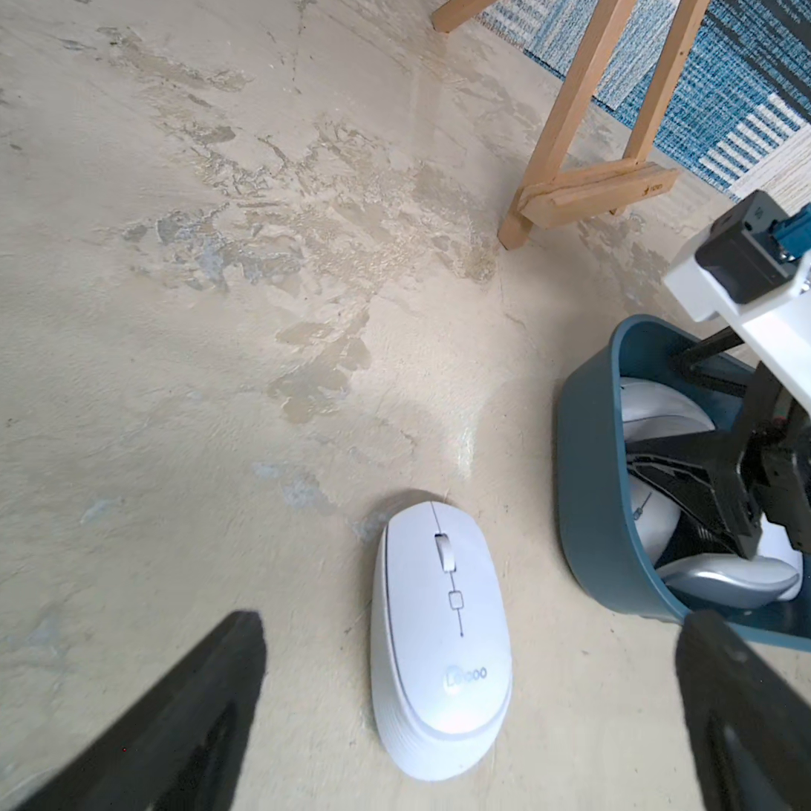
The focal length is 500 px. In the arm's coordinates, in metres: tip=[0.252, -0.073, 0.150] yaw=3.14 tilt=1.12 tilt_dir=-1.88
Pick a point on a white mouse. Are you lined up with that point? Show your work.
White mouse: at (440, 644)
Spot straight below the gripper: (292, 663)
Offset right in the picture ≈ 0.047 m
Offset up in the picture ≈ 0.005 m
Picture right, in the arm's axes = (cos(yaw), sin(yaw)) = (cos(3.14), sin(3.14)) = (-1.000, 0.002)
Picture up, in the arm's axes = (-sin(yaw), cos(yaw)) = (-0.002, -1.000)
Move = offset right * picture right + offset up * picture up = 0.047 * (-1.000, 0.002) + 0.005 * (-0.002, -1.000) = (-0.047, -0.005) m
Target = tip + move = (0.252, -0.073) + (-0.047, -0.005) = (0.205, -0.078) m
Distance to move = sqrt((-0.047)^2 + (-0.005)^2) = 0.047 m
Lined up (within 0.02 m)? 0.047 >= 0.02, so no
